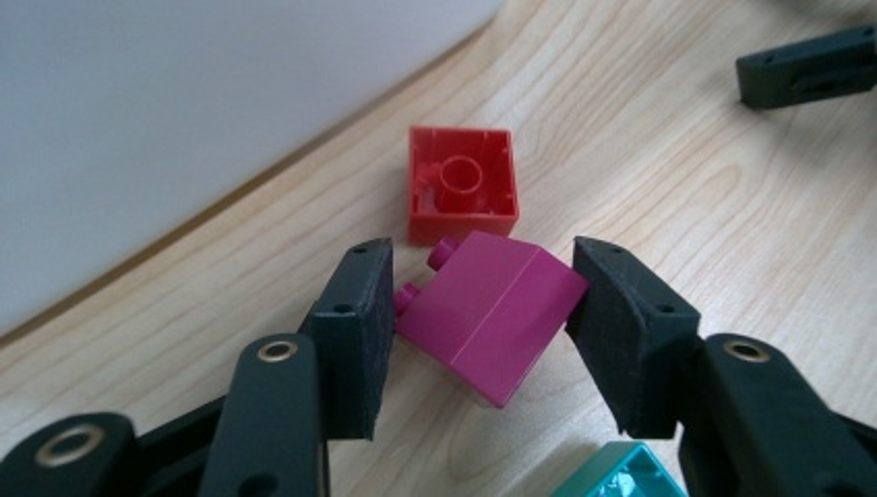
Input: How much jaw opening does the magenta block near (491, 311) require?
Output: 3.1 cm
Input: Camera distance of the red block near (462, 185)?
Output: 13.4 cm
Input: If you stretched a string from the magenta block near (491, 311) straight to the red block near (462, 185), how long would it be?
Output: 5.5 cm
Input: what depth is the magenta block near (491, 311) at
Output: 8.9 cm
